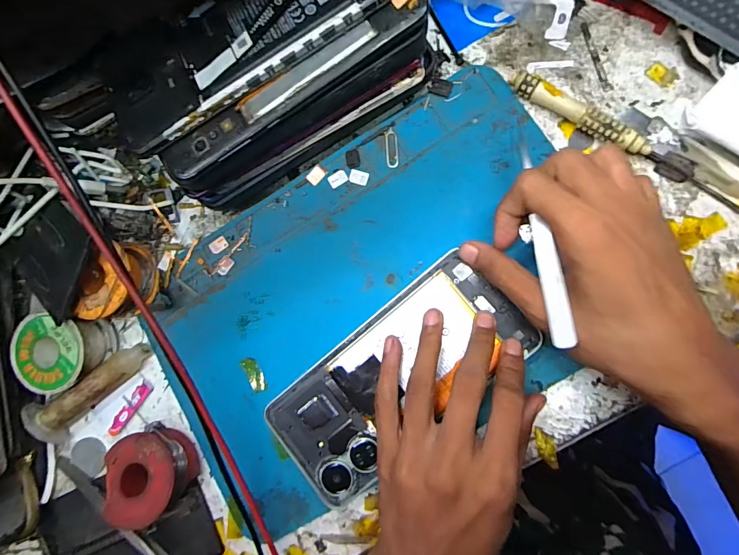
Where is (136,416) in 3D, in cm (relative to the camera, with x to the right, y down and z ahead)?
(-16.4, 9.8, 27.7)

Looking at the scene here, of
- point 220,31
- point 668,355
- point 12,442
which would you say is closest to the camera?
point 668,355

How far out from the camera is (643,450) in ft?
1.524

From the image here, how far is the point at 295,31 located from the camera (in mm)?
194

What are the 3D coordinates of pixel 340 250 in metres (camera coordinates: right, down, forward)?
(-0.019, -0.018, 0.262)

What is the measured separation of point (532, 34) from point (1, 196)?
0.372 m

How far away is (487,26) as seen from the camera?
262 millimetres

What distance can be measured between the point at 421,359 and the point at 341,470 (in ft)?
0.286

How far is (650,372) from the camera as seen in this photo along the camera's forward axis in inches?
6.97

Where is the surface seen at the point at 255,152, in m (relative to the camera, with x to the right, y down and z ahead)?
(-0.064, -0.070, 0.220)

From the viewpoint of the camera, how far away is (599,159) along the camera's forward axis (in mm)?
207

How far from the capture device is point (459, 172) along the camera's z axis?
10.08 inches

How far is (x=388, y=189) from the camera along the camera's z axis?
0.263 m

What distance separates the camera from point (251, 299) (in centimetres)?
26.9

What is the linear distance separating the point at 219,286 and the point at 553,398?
22.9cm

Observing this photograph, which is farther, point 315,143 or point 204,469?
point 204,469

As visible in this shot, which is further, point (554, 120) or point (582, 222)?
point (554, 120)

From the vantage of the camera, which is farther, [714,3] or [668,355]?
[714,3]

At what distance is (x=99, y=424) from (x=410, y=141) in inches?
11.77

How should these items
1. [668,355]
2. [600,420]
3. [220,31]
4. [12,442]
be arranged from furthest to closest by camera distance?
[12,442] > [600,420] > [220,31] > [668,355]

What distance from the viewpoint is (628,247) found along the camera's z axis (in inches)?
6.95

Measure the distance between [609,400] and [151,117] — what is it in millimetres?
303

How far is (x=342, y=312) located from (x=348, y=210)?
69 mm
